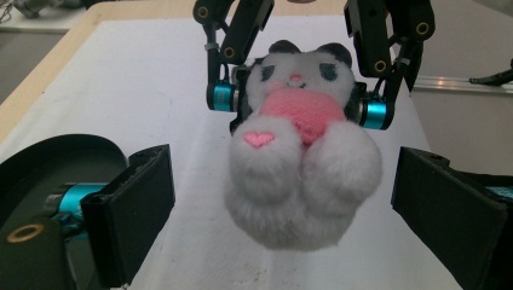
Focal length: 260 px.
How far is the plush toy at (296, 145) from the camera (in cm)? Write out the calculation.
True size ≈ 4.1 cm
Endpoints: (231, 141), (377, 151)
Size in pixels = √((377 − 231)² + (151 − 141)²) = 146 px
Depth = focal length × true size / size in pixels = 260 × 4.1 / 146 = 7.3 cm
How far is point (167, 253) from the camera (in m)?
0.233
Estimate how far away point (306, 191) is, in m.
0.076
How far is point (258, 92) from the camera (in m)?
0.114
